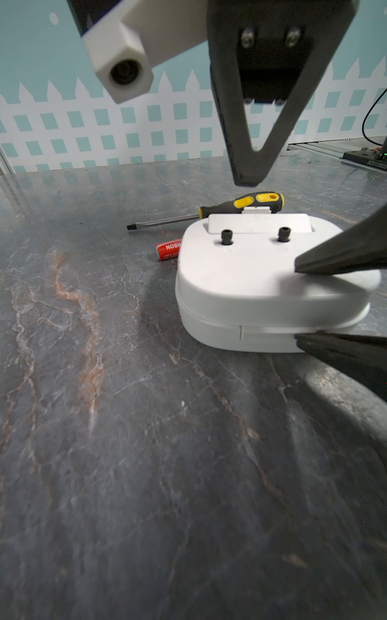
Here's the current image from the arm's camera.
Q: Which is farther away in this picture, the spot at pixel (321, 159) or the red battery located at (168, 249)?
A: The spot at pixel (321, 159).
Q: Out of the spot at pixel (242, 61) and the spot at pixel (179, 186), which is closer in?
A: The spot at pixel (242, 61).
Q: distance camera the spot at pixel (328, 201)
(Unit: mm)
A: About 266 mm.
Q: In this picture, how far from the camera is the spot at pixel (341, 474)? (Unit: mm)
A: About 75 mm.
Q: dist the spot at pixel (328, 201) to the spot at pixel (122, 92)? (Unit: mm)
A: About 234 mm.
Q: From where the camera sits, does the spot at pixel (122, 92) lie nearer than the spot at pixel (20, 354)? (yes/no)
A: No.
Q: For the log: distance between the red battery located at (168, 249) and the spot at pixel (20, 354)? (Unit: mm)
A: About 121 mm.
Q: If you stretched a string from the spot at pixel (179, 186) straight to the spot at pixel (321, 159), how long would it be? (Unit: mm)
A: About 296 mm.
